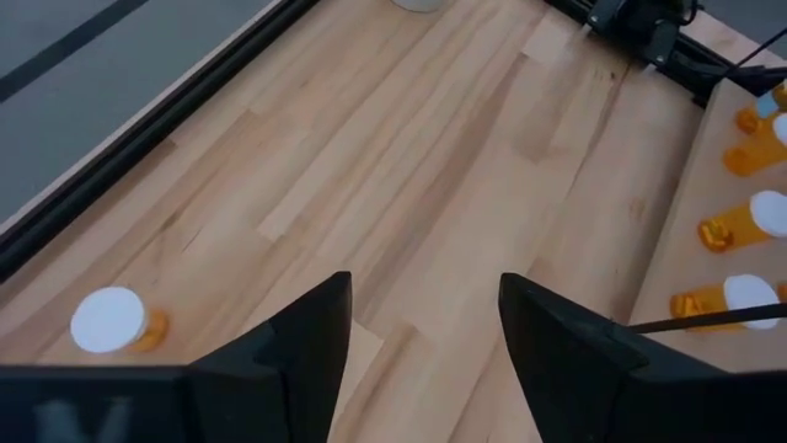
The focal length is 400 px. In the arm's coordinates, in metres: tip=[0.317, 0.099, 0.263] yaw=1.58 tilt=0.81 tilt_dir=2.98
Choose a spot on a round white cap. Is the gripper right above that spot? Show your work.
Round white cap: pixel (769, 202)
Going straight down, the gripper lands at: (353, 377)
Error right in the picture ≈ 0.373 m
Error up in the picture ≈ 0.151 m
Picture right, in the arm's axes = (cos(yaw), sin(yaw)) = (cos(1.58), sin(1.58)) = (-0.009, 1.000)
Picture up, in the arm's axes = (-sin(yaw), cos(yaw)) = (-1.000, -0.009)
Move = error right * picture right + error up * picture up = 0.373 * (-0.009, 1.000) + 0.151 * (-1.000, -0.009) = (-0.154, 0.372) m
New position = tip + move = (0.317, 0.099) + (-0.154, 0.372) = (0.163, 0.471) m
Length of the move = sqrt((-0.154)^2 + 0.372^2) = 0.403 m
Lined up (within 0.02 m)? 0.403 >= 0.02, so no
